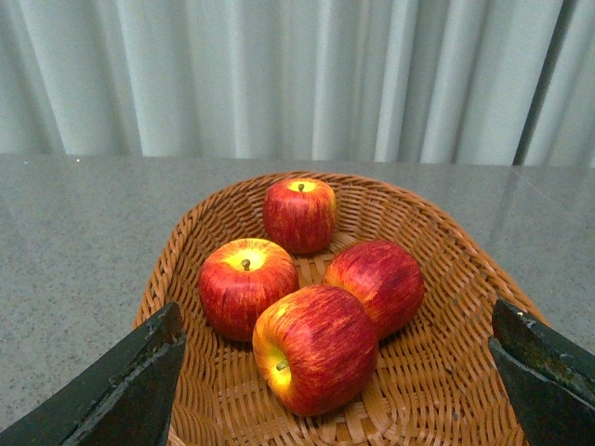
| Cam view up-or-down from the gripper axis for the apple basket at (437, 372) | down |
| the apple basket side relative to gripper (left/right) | right |
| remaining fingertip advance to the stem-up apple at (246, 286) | 10.8 cm |
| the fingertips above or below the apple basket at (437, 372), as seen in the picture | above |
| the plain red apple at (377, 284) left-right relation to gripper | right |
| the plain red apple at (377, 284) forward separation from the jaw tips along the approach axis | 11.2 cm |
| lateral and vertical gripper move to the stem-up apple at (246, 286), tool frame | left by 4.1 cm, down by 8.0 cm |
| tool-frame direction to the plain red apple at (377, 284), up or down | down |
